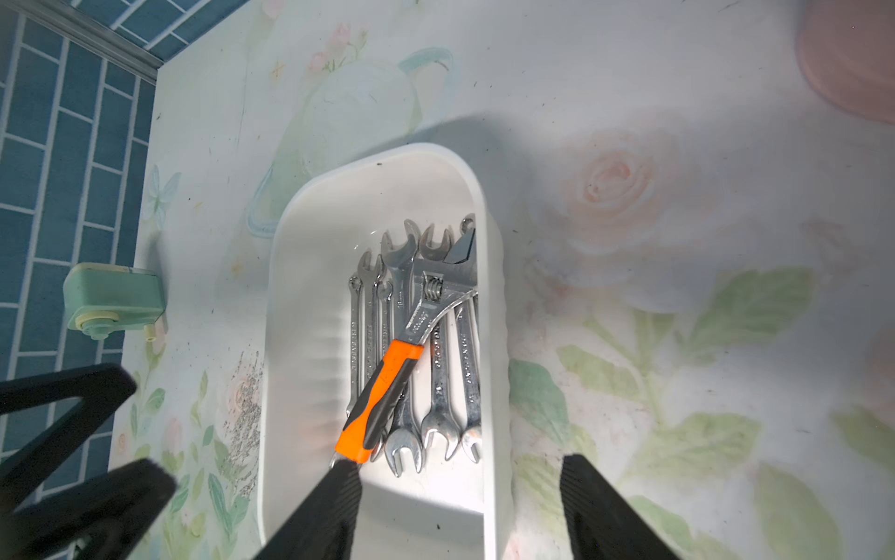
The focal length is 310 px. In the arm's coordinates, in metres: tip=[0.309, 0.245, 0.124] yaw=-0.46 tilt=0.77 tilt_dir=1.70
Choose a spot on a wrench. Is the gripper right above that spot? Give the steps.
Wrench: at (439, 423)
Spot straight below the gripper: (538, 402)
Gap right in the image ≈ -0.068 m
Gap up in the image ≈ -0.018 m
Image right, in the arm's axes = (cos(yaw), sin(yaw)) = (cos(-0.46), sin(-0.46)) = (0.896, -0.444)
Image up, in the arm's axes = (-sin(yaw), cos(yaw)) = (0.444, 0.896)
Move = gap right × image right + gap up × image up = -0.068 × (0.896, -0.444) + (-0.018) × (0.444, 0.896) = (-0.069, 0.014) m
Goal = tip + move = (0.309, 0.245) + (-0.069, 0.014) = (0.240, 0.259) m
Length of the move = √((-0.069)² + 0.014²) = 0.070 m
Lined up (within 0.02 m)? 0.070 ≥ 0.02, so no
